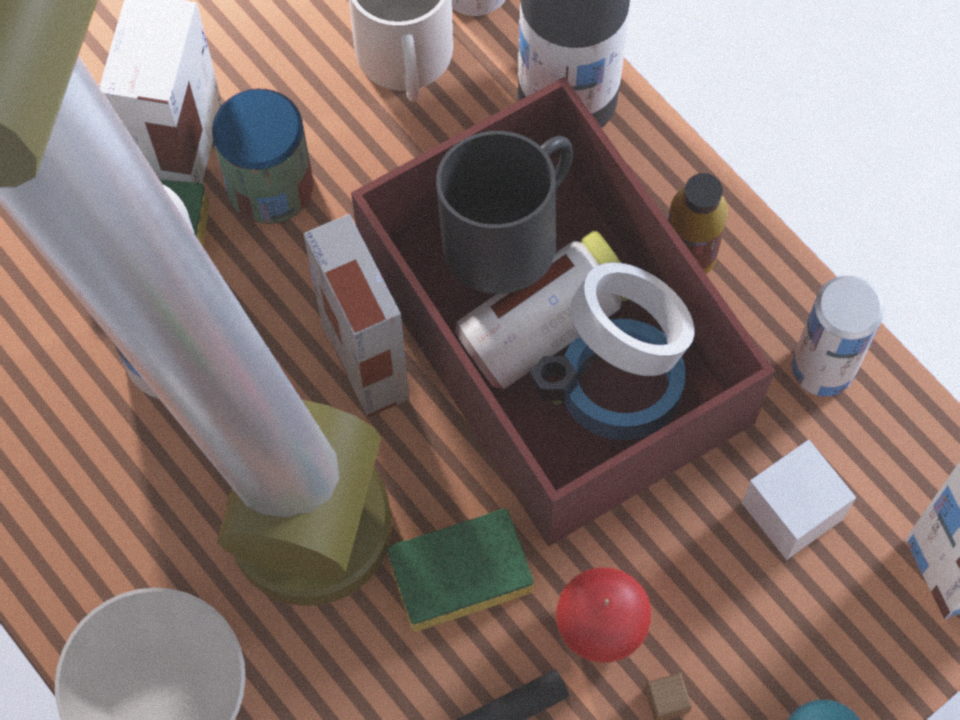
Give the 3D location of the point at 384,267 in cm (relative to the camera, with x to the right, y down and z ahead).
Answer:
(-7.7, -7.5, 159.6)

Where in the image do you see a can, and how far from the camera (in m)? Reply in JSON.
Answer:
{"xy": [263, 155], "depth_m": 1.583}

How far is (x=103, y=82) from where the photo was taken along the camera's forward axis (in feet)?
5.065

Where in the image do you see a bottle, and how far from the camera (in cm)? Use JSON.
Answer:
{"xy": [700, 217], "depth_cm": 157.0}

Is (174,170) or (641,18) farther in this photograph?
(641,18)

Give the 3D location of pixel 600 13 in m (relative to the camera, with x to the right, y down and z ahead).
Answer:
(0.093, -0.268, 1.525)

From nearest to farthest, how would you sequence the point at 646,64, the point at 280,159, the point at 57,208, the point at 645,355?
the point at 57,208 → the point at 645,355 → the point at 280,159 → the point at 646,64

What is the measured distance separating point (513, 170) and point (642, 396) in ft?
0.711

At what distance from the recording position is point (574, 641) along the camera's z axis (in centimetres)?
150.1

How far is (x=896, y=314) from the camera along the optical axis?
8.009 feet

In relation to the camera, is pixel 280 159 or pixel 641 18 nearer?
pixel 280 159

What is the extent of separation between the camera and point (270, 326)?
1.648m

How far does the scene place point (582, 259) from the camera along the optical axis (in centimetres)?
156.4

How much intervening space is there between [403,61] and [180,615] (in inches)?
19.88

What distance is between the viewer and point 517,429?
5.284 ft

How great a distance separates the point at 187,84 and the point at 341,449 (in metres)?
0.341

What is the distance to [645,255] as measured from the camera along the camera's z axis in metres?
1.627

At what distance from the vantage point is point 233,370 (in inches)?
48.08

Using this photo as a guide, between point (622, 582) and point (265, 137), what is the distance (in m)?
0.456
